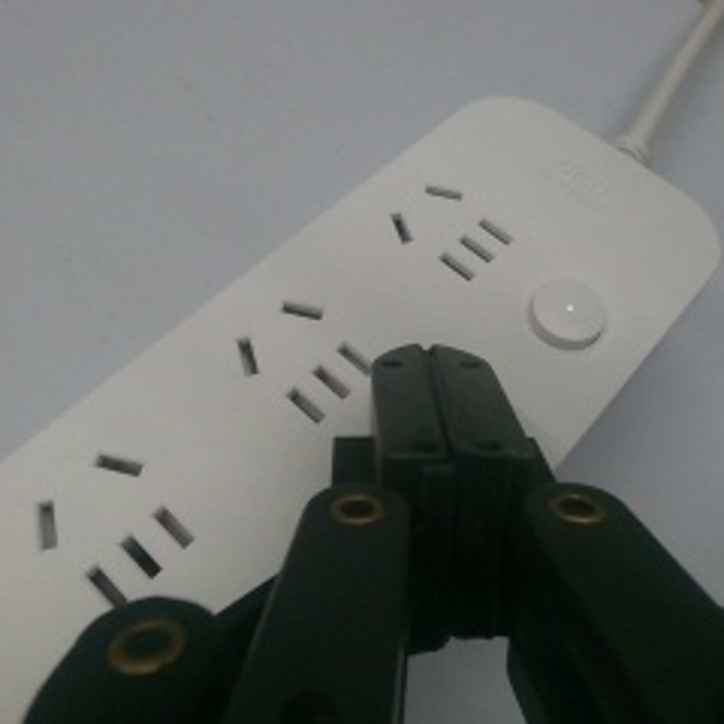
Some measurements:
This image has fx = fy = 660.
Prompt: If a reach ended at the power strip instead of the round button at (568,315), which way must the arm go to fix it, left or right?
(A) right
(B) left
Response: A

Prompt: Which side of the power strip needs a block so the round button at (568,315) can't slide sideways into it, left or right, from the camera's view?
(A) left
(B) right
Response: B

